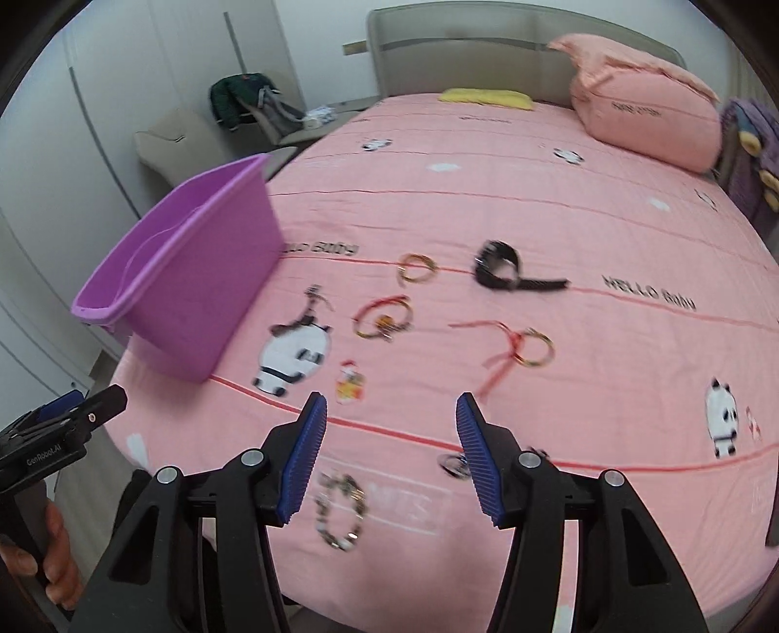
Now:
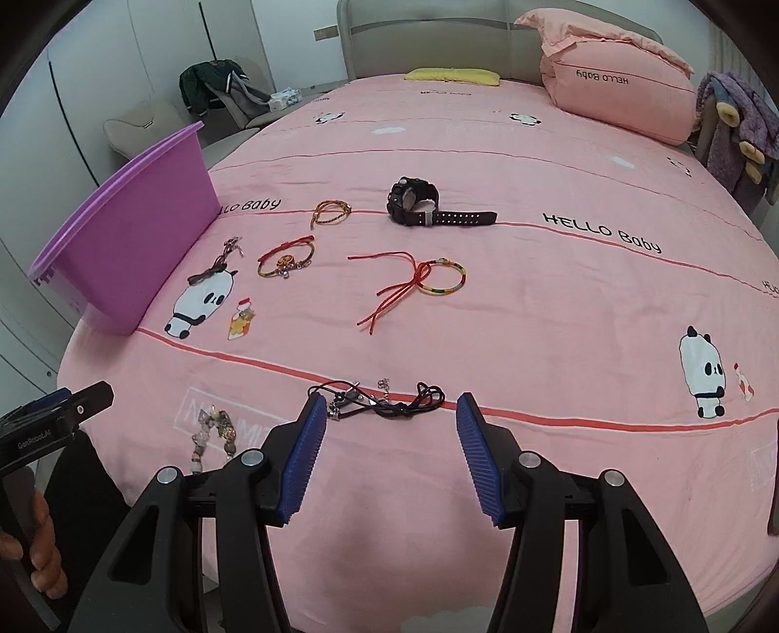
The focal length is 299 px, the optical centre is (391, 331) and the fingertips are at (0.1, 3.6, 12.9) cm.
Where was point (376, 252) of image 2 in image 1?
[473, 320]
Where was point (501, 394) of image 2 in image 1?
[583, 451]
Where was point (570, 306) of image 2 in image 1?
[629, 371]
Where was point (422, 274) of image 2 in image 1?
[518, 345]
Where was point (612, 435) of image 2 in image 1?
[655, 477]
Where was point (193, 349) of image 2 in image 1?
[297, 410]
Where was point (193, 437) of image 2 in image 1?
[315, 499]
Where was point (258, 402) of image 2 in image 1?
[388, 468]
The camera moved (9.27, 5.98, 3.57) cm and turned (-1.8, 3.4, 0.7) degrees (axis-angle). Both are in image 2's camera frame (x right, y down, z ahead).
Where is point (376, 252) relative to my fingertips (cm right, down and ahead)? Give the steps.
Match in image 1: (473, 320)
Lens distortion: small
With the camera's turn undone = (473, 320) rotated by (1.8, -3.4, -0.7) degrees = (454, 310)
Disparity in x = 454 - 376 = 78 px
Pixels from centre = 454 - 391 = 63 px
Depth = (focal length * move right - pixels from centre * move ahead) / disparity = (299 * 9.27 - 63 * 3.57) / 78 = (2771.73 - 224.91) / 78 = 2546.82 / 78 = 32.7 cm
Right of the camera ~ -1.7 cm
Down from the camera ~ -8.8 cm
From the fingertips = (right, down, depth) - fingertips = (-1.7, -8.8, 32.7) - (0.1, 3.6, 12.9) = (-1.8, -12.4, 19.8) cm
Between the fingers? no
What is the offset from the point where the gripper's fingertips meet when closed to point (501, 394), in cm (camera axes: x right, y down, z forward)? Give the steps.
Match in image 1: (583, 451)
Lens distortion: too large to triangulate
Estimated depth ~ 20.7 cm
Right of the camera ~ 8.1 cm
Down from the camera ~ 4.6 cm
From the fingertips = (right, down, depth) - fingertips = (8.1, 4.6, 20.7) - (0.1, 3.6, 12.9) = (8.0, 1.0, 7.8) cm
Between the fingers? no
